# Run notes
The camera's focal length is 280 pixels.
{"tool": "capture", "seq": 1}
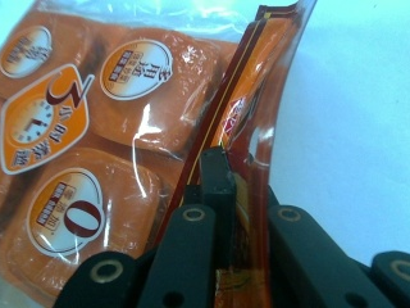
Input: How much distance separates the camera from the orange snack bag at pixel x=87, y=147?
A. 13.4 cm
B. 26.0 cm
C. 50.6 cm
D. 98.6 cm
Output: A.
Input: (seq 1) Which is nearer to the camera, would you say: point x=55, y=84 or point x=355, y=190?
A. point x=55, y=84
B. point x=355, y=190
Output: B.
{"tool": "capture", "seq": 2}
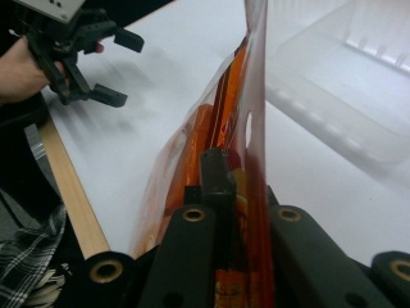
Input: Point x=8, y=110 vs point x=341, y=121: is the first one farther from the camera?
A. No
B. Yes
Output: B.
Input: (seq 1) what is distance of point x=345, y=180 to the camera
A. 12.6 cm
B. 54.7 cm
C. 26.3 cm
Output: A.
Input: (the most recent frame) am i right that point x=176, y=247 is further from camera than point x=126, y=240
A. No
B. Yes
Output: A.
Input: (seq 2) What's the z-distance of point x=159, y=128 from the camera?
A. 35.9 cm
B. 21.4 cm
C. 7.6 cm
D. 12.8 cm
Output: A.
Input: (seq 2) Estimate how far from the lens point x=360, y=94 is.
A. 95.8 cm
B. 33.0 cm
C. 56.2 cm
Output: B.
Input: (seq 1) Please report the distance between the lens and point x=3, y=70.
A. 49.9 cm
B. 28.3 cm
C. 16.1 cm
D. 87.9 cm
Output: C.
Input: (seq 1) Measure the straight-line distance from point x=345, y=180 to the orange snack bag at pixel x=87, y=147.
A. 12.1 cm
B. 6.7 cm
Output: A.
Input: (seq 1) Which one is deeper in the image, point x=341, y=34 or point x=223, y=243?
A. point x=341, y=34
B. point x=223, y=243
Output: A.
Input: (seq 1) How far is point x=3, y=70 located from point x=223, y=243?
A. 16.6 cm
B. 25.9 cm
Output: A.
